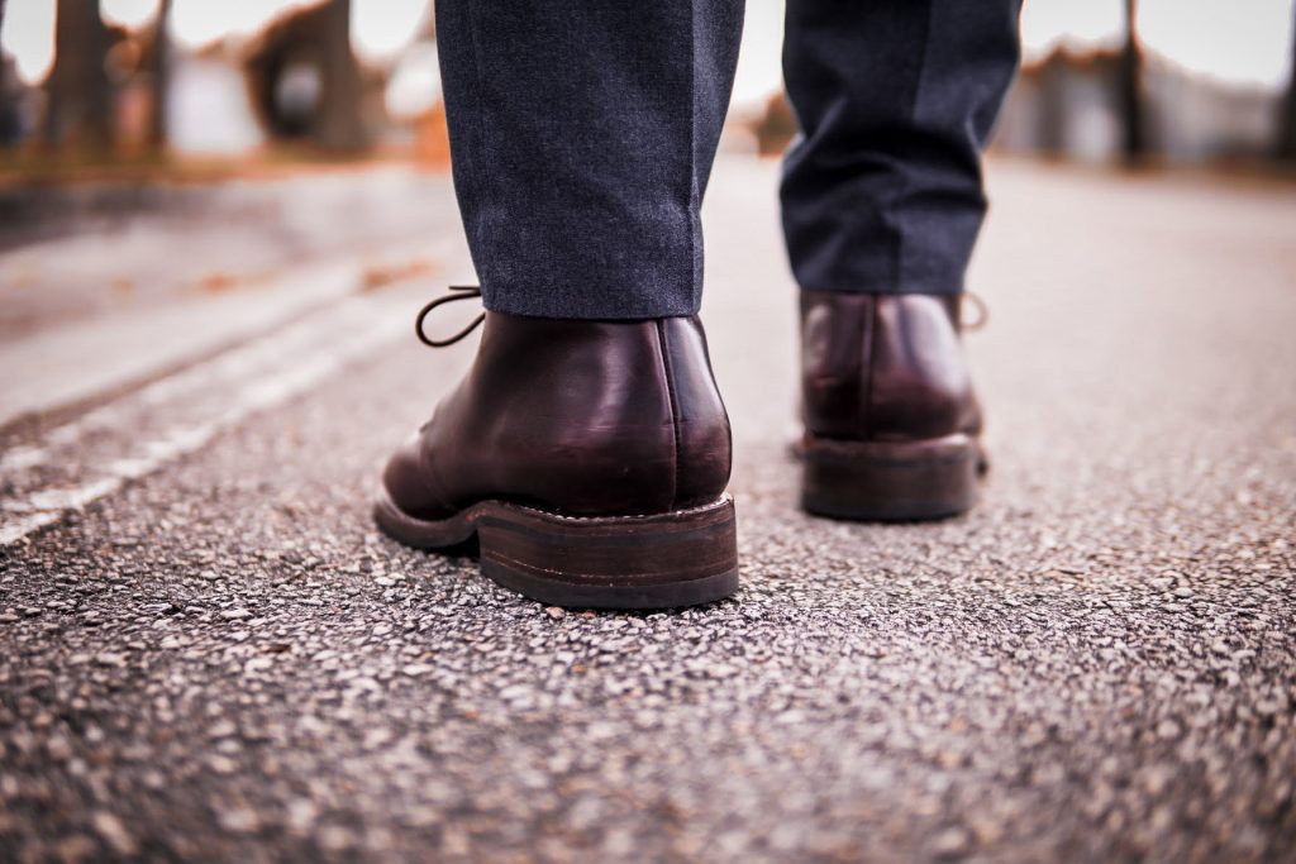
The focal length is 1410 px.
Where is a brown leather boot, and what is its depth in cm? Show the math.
Location: (577, 466)
Opposite edges: (400, 449), (727, 478)
Span in the image = √((727 - 400)² + (478 - 449)²) = 328 px
Physical span ≈ 12.4 cm
Distance = focal length × physical span / span in the image = 1410 × 12.4 / 328 = 53.3 cm
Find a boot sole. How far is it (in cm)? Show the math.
Location: (589, 552)
Opposite edges: (379, 526), (737, 564)
Span in the image = √((737 - 379)² + (564 - 526)²) = 360 px
Physical span ≈ 13.6 cm
Distance = focal length × physical span / span in the image = 1410 × 13.6 / 360 = 53.3 cm
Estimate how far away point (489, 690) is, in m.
0.474
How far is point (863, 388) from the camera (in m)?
0.638
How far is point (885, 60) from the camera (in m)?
0.644
